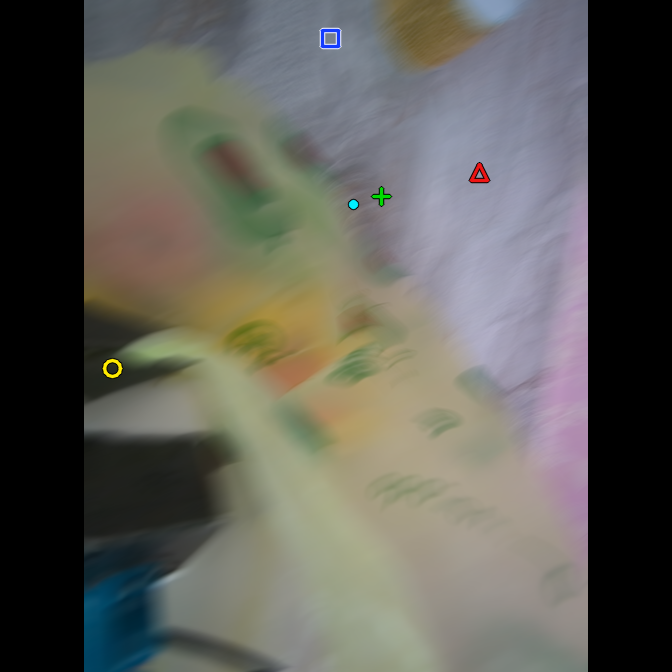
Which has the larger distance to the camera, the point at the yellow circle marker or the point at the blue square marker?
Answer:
The point at the blue square marker.
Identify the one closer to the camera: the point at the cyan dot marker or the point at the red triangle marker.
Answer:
The point at the cyan dot marker.
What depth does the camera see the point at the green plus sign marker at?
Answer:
About 26.1 centimetres.
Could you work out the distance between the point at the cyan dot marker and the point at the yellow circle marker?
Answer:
About 23.2 centimetres.
